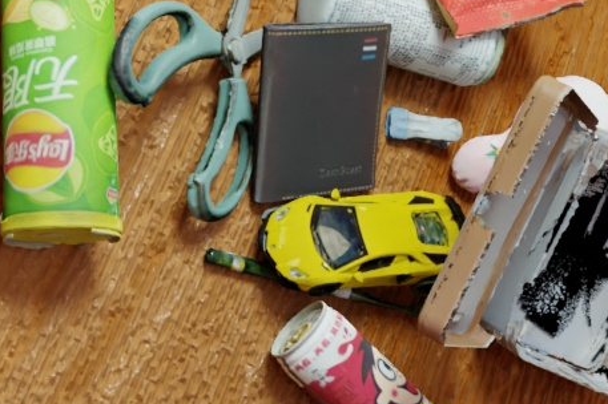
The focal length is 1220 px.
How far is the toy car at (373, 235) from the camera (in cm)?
83.9
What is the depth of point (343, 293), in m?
0.838
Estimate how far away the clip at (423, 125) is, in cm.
89.8
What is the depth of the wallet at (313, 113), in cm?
82.9
